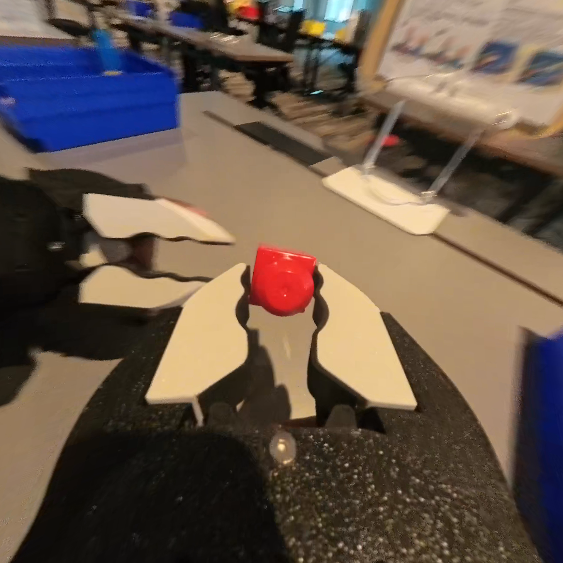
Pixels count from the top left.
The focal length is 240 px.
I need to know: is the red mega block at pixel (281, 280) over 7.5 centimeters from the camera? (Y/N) Y.
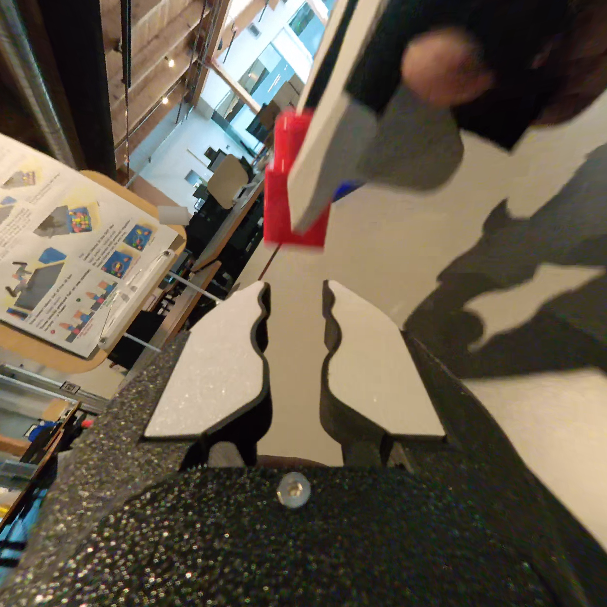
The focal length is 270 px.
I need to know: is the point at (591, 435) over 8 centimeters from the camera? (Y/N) Y.
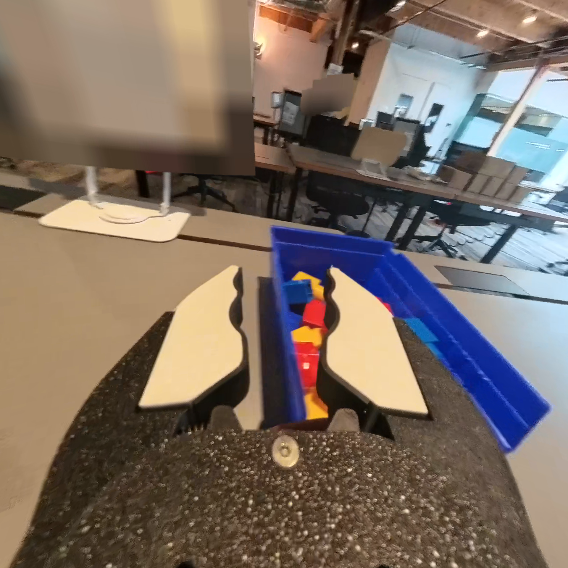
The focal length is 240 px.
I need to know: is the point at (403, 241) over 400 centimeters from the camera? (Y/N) N.
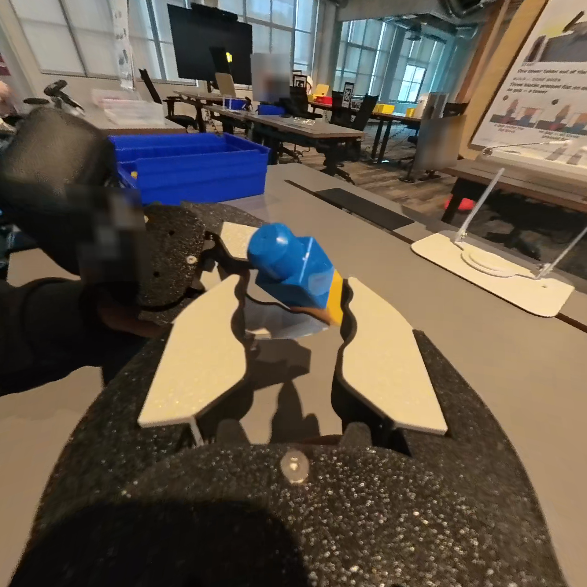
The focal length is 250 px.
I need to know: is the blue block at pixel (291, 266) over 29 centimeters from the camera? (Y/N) N.
